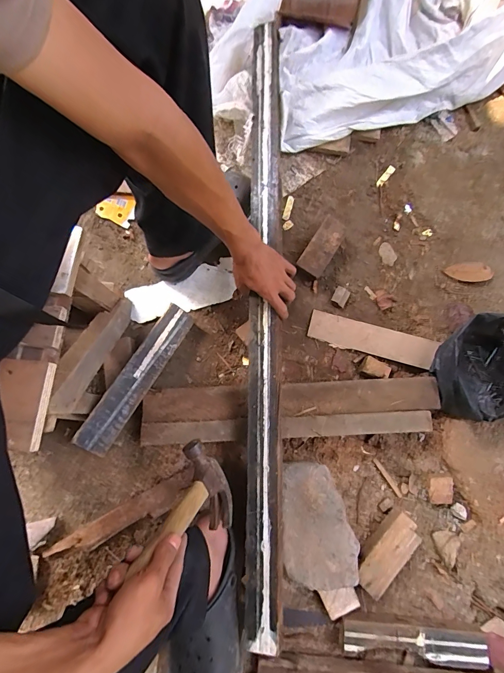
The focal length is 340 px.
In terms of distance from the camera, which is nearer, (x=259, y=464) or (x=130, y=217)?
(x=259, y=464)

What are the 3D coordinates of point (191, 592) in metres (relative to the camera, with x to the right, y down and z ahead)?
(-0.084, 0.362, 0.495)

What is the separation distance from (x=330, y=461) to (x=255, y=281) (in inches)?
14.94

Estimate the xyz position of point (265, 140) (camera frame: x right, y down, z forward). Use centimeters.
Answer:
(2.7, -38.5, 67.1)

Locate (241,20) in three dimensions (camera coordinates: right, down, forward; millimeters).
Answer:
(-24, -750, 809)

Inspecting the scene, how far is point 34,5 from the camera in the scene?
224mm

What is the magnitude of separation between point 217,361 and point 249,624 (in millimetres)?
438

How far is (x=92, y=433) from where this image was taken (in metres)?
0.591

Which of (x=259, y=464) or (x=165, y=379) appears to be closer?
(x=259, y=464)

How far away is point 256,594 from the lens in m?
0.543

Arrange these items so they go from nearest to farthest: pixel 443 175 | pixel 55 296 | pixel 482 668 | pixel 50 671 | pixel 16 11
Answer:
pixel 16 11 → pixel 50 671 → pixel 55 296 → pixel 482 668 → pixel 443 175

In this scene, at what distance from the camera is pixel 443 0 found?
0.787m

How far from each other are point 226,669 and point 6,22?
0.767m

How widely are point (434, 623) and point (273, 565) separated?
32.4cm

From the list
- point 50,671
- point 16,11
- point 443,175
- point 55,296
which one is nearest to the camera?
point 16,11

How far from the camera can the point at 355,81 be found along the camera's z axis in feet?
2.420

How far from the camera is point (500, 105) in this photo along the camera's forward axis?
2.620ft

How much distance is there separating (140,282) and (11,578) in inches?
21.17

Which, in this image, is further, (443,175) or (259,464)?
(443,175)

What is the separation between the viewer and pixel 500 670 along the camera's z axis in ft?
1.880

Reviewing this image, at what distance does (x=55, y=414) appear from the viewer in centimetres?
50.4

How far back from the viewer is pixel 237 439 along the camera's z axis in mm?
632

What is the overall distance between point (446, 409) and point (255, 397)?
38.7cm
